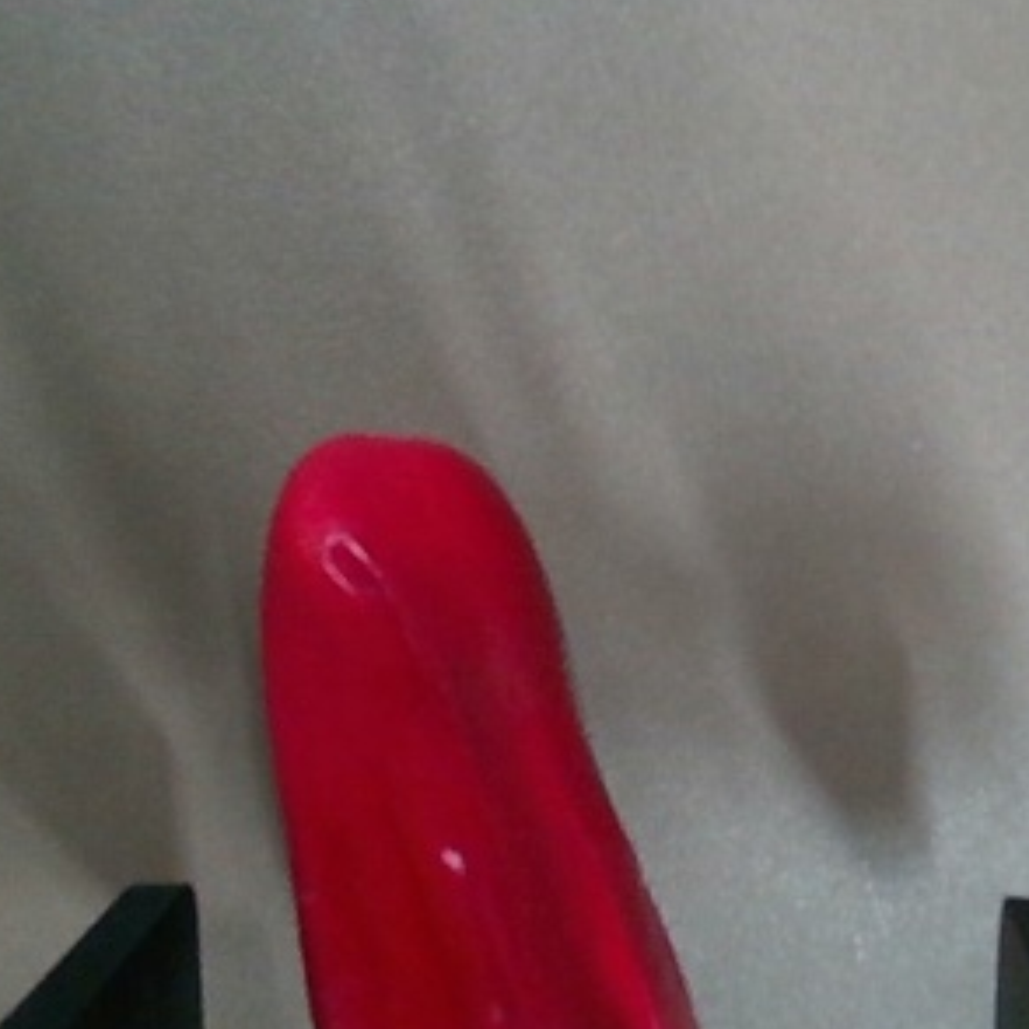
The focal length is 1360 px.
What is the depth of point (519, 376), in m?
0.15
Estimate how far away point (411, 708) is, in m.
0.13
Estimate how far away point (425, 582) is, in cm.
13.3
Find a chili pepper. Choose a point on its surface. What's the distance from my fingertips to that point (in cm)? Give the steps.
Where the fingertips would meet: at (601, 976), depth: about 16.4 cm
Chili pepper: at (502, 1006), depth: about 13.0 cm
Forward = object depth - fingertip depth = 13.0 - 16.4 = -3.4 cm
Right of the fingertips: about -0.7 cm
Down from the fingertips: about -1.0 cm
Distance = sqrt(forward^2 + right^2 + down^2) = sqrt((-3.4)^2 + (-0.7)^2 + (-1.0)^2) = 3.6 cm
